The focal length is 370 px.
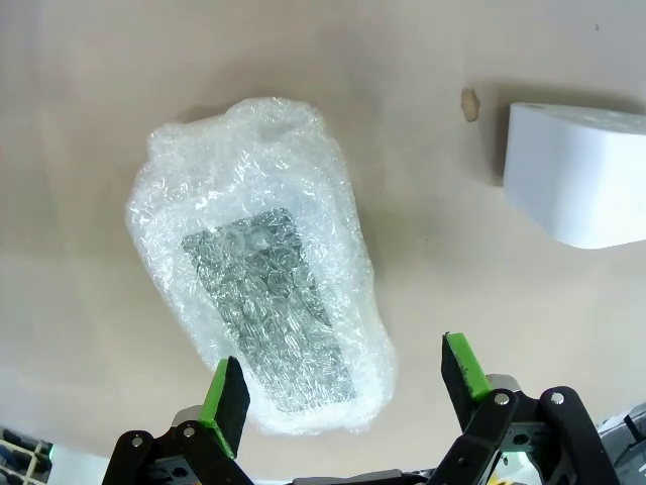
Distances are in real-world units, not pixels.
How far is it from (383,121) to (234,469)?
5.69 inches

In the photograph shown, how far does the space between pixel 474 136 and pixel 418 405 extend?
0.692ft

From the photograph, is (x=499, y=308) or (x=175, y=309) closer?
(x=175, y=309)

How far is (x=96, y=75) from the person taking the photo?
132 mm

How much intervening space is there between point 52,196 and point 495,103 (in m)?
0.233

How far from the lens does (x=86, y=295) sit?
0.193m

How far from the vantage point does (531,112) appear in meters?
0.129

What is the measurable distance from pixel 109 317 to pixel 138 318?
0.072 feet

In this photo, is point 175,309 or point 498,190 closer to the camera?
point 175,309

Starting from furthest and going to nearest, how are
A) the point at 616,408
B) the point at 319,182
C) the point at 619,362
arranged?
1. the point at 616,408
2. the point at 619,362
3. the point at 319,182

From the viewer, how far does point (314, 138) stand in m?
0.123

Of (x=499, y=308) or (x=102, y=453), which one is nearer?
(x=499, y=308)

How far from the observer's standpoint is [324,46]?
138mm

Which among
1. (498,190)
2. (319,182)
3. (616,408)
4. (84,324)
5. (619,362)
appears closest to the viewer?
(319,182)

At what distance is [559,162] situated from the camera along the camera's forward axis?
0.376ft

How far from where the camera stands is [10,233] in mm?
167

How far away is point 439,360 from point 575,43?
8.62 inches

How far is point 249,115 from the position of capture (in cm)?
11.2

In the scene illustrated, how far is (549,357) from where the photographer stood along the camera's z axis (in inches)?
10.16

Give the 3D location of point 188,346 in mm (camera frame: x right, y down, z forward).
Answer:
(-85, 63, 217)

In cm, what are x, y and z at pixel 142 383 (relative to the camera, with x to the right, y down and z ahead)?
(-13.3, 10.2, 23.7)

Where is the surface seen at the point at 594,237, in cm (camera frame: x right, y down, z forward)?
(10.5, -0.3, 11.3)

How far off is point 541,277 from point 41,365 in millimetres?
384
